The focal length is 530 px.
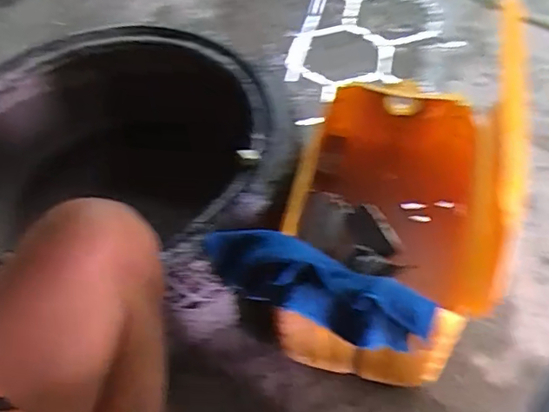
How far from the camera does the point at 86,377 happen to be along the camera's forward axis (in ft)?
1.464

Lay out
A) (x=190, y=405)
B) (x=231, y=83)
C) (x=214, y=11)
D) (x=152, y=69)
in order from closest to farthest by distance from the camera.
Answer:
(x=190, y=405) < (x=231, y=83) < (x=152, y=69) < (x=214, y=11)

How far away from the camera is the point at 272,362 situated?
2.686 ft

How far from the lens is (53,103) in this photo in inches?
43.46

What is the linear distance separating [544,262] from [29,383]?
2.603ft

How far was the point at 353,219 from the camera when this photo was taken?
785mm

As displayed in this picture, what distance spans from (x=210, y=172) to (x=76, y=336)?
64.4cm

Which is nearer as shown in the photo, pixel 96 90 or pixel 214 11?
pixel 96 90

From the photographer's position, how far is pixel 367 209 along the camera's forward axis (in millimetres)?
764

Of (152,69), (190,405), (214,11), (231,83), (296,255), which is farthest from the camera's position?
(214,11)

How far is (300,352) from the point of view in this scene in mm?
751

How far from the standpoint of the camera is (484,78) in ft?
3.972

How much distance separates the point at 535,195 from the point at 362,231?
1.342 feet

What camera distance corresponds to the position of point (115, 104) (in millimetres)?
1081

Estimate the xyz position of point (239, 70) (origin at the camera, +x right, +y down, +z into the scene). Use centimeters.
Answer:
(-6.0, -23.1, 90.8)

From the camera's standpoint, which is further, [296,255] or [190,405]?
[190,405]

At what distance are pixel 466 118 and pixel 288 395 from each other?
19.86 inches

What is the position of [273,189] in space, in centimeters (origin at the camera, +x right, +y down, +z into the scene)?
(-0.2, -2.2, 73.3)

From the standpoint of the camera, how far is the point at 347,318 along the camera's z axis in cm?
59.9

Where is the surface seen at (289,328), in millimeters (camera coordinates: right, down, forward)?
(20, 161, 701)

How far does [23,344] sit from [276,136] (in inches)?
18.53

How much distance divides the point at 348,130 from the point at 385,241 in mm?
229

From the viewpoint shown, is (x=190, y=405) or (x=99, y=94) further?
(x=99, y=94)
